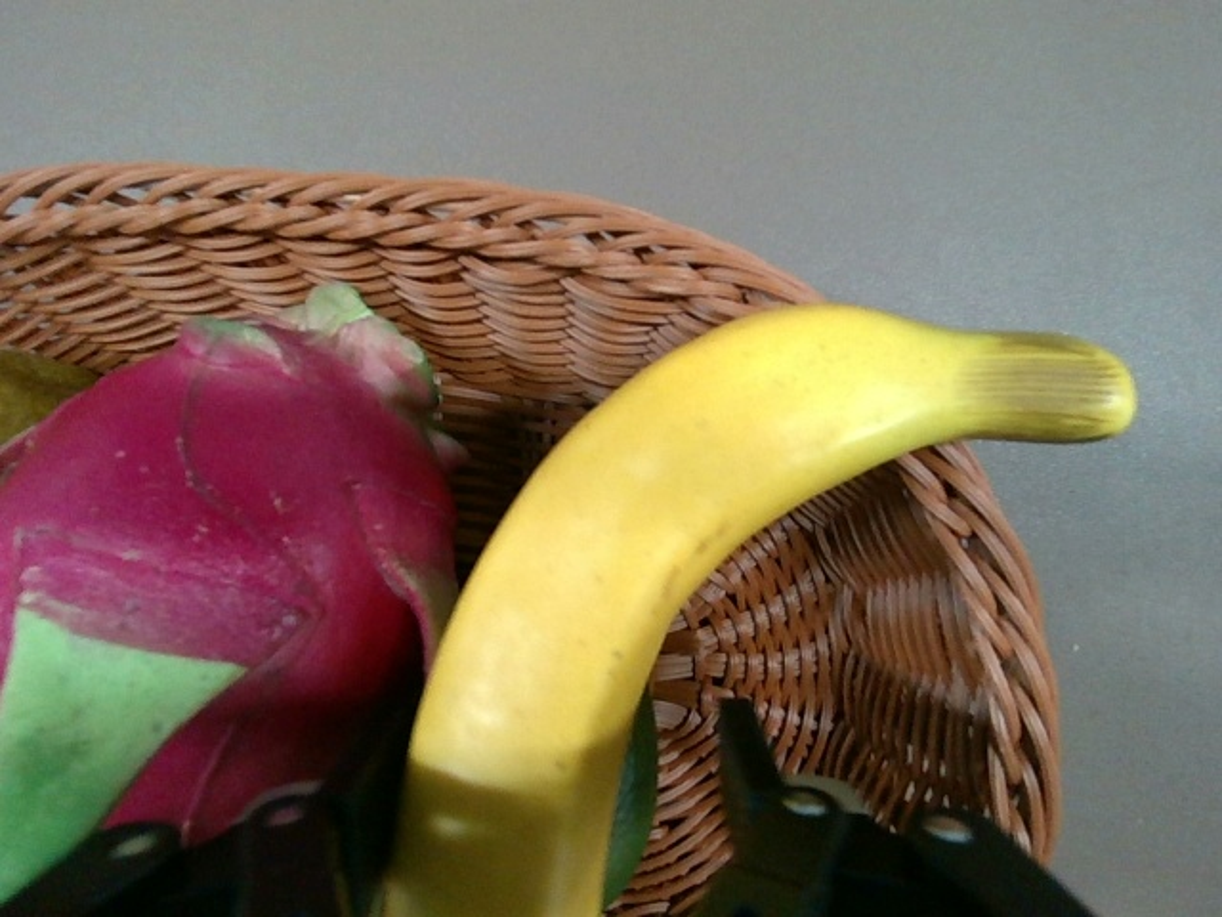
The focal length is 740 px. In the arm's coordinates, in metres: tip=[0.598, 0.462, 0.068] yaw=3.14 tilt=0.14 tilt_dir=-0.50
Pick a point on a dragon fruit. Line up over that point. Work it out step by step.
Dragon fruit: pixel (210, 554)
Going straight down, the gripper lands at: (566, 730)
Offset right in the image ~ -0.056 m
Offset up in the image ~ 0.046 m
Image right, in the arm's axes = (cos(yaw), sin(yaw)) = (cos(3.14), sin(3.14)) = (-1.000, 0.002)
Image up, in the arm's axes = (-sin(yaw), cos(yaw)) = (-0.002, -1.000)
Move = offset right * image right + offset up * image up = -0.056 * (-1.000, 0.002) + 0.046 * (-0.002, -1.000) = (0.056, -0.046) m
New position = tip + move = (0.598, 0.462) + (0.056, -0.046) = (0.654, 0.416) m
Distance to move = sqrt(0.056**2 + (-0.046)**2) = 0.072 m
Already lined up (within 0.02 m)? 0.072 >= 0.02, so no
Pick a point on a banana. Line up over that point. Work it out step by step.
Banana: pixel (650, 516)
Going straight down, the gripper lands at: (566, 730)
Offset right in the image ~ 0.021 m
Offset up in the image ~ 0.052 m
Image right, in the arm's axes = (cos(yaw), sin(yaw)) = (cos(3.14), sin(3.14)) = (-1.000, 0.002)
Image up, in the arm's axes = (-sin(yaw), cos(yaw)) = (-0.002, -1.000)
Move = offset right * image right + offset up * image up = 0.021 * (-1.000, 0.002) + 0.052 * (-0.002, -1.000) = (-0.021, -0.052) m
New position = tip + move = (0.598, 0.462) + (-0.021, -0.052) = (0.577, 0.410) m
Distance to move = sqrt((-0.021)**2 + (-0.052)**2) = 0.056 m
Already lined up (within 0.02 m)? 0.056 >= 0.02, so no
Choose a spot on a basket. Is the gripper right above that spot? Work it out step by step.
Basket: pixel (573, 268)
Going straight down, the gripper lands at: (566, 730)
Offset right in the image ~ 0.003 m
Offset up in the image ~ 0.102 m
Image right, in the arm's axes = (cos(yaw), sin(yaw)) = (cos(3.14), sin(3.14)) = (-1.000, 0.002)
Image up, in the arm's axes = (-sin(yaw), cos(yaw)) = (-0.002, -1.000)
Move = offset right * image right + offset up * image up = 0.003 * (-1.000, 0.002) + 0.102 * (-0.002, -1.000) = (-0.003, -0.102) m
New position = tip + move = (0.598, 0.462) + (-0.003, -0.102) = (0.595, 0.360) m
Distance to move = sqrt((-0.003)**2 + (-0.102)**2) = 0.102 m
Lined up (within 0.02 m)? 0.102 >= 0.02, so no
